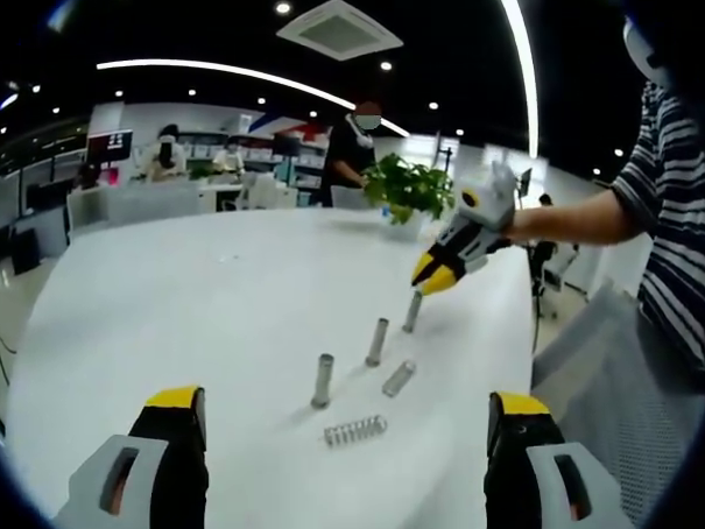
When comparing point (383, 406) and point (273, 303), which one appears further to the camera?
point (273, 303)

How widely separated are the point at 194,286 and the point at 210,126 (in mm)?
4759

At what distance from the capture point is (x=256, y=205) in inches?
104.56

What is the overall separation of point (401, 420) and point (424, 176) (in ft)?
2.764

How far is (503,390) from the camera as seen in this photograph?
0.231 m

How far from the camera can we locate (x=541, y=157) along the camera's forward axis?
3.257 m

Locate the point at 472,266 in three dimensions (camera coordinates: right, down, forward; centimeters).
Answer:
(15.1, 0.1, 28.5)

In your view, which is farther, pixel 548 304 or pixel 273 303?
pixel 548 304

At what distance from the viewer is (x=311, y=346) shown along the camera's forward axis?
27.8cm

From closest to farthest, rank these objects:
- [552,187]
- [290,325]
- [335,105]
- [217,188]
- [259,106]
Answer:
1. [290,325]
2. [217,188]
3. [552,187]
4. [259,106]
5. [335,105]

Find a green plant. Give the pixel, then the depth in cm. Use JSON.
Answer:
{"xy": [410, 185], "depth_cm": 86.7}

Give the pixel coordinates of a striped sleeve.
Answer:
(640, 184)

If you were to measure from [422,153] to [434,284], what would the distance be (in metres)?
5.207

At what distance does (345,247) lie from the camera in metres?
0.711

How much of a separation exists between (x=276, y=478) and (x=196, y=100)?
206.44 inches

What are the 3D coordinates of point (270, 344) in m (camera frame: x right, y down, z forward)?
(-0.096, 0.092, 0.267)

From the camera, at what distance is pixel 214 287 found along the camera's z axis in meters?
0.369

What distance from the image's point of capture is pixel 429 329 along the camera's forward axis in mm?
354

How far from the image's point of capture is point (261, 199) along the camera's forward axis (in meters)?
2.658
